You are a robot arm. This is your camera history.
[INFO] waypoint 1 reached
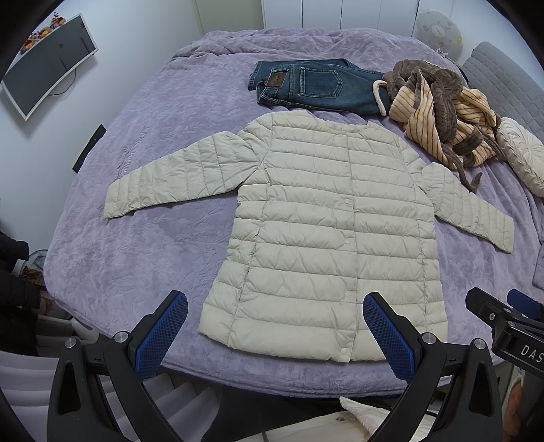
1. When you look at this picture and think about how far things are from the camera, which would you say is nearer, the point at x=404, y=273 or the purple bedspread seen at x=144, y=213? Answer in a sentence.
Measured from the camera, the closer of the point at x=404, y=273 and the purple bedspread seen at x=144, y=213 is the point at x=404, y=273.
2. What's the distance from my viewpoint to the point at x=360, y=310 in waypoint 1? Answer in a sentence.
The depth at the point at x=360, y=310 in waypoint 1 is 289 millimetres.
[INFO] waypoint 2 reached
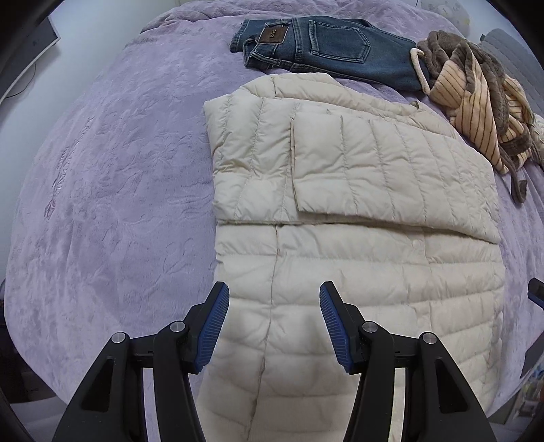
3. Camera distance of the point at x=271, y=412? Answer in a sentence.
The point at x=271, y=412 has a depth from the camera of 129 millimetres.
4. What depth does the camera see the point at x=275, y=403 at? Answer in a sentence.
In this image, the depth of the point at x=275, y=403 is roughly 132 millimetres.
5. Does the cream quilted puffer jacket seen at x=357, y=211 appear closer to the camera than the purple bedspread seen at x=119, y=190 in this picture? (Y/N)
Y.
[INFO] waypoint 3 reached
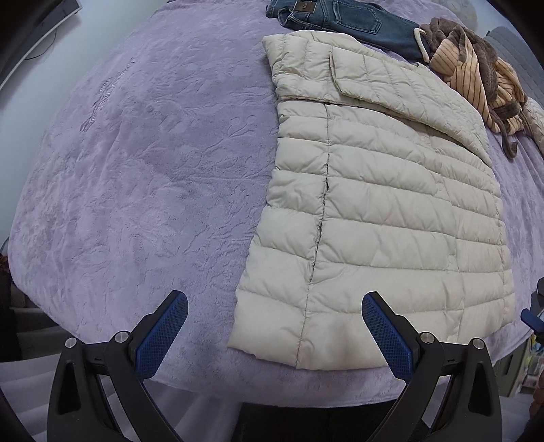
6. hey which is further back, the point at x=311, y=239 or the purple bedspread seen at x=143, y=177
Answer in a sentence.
In this photo, of the point at x=311, y=239 and the purple bedspread seen at x=143, y=177, the more distant one is the purple bedspread seen at x=143, y=177.
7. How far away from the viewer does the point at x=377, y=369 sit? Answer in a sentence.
Judging by eye, the point at x=377, y=369 is 154 millimetres from the camera.
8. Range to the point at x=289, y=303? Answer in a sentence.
In this image, the depth of the point at x=289, y=303 is roughly 154 millimetres.
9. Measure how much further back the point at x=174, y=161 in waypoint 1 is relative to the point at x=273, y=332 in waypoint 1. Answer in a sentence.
The depth of the point at x=174, y=161 in waypoint 1 minus the depth of the point at x=273, y=332 in waypoint 1 comes out to 169 millimetres.
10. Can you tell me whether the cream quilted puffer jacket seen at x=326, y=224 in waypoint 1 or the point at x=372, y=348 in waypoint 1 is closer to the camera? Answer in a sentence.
In the comparison between the cream quilted puffer jacket seen at x=326, y=224 in waypoint 1 and the point at x=372, y=348 in waypoint 1, the closer to the camera is the point at x=372, y=348 in waypoint 1.
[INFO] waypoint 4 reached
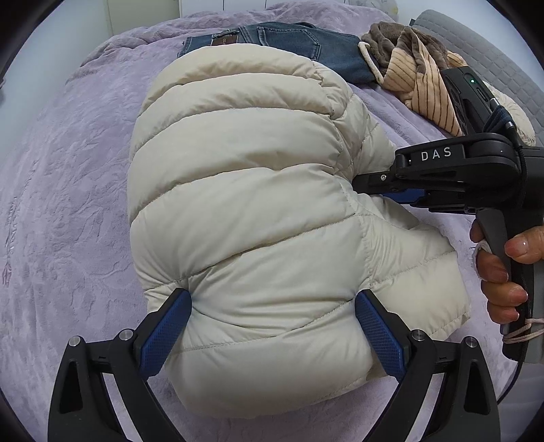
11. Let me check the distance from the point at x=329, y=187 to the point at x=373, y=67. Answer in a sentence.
A straight line from the point at x=329, y=187 to the point at x=373, y=67 would be 428 millimetres long.
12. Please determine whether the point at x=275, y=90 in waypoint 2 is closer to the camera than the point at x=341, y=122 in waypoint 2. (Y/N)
N.
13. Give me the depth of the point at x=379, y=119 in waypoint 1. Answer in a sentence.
The point at x=379, y=119 in waypoint 1 has a depth from the camera of 513 millimetres.
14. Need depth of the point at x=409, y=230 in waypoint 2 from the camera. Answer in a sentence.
Seen from the camera, the point at x=409, y=230 in waypoint 2 lies at a depth of 189 millimetres.
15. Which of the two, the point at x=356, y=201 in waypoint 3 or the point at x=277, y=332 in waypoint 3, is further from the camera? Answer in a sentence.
Checking the point at x=356, y=201 in waypoint 3 against the point at x=277, y=332 in waypoint 3, the farther from the camera turns out to be the point at x=356, y=201 in waypoint 3.
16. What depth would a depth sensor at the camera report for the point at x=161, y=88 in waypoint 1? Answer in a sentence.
The distance from the camera to the point at x=161, y=88 in waypoint 1 is 640 millimetres.
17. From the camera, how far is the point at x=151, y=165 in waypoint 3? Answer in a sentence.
The distance from the camera to the point at x=151, y=165 in waypoint 3 is 220 millimetres.
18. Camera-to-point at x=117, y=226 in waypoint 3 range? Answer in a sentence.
From where the picture was taken, the point at x=117, y=226 in waypoint 3 is about 203 millimetres away.
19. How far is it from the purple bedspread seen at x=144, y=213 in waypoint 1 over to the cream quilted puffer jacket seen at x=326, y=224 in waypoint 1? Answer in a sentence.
The cream quilted puffer jacket seen at x=326, y=224 in waypoint 1 lies at a distance from the purple bedspread seen at x=144, y=213 in waypoint 1 of about 386 millimetres.
